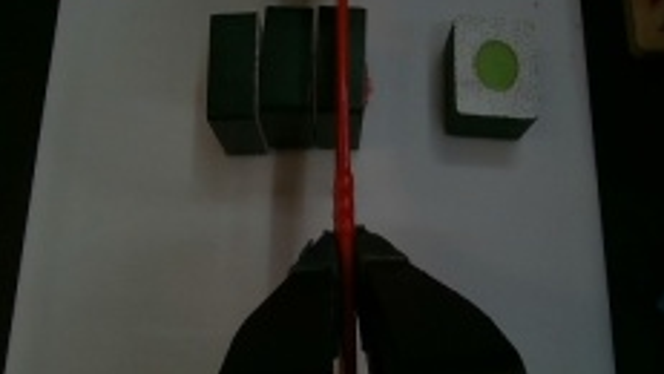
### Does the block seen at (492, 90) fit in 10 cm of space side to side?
yep

